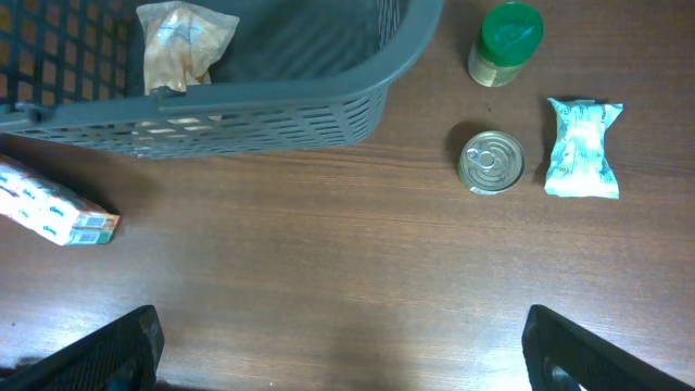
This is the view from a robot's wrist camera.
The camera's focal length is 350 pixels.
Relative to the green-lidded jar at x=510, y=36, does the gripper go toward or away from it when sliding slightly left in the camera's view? away from
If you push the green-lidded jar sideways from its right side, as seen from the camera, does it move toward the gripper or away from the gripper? toward the gripper
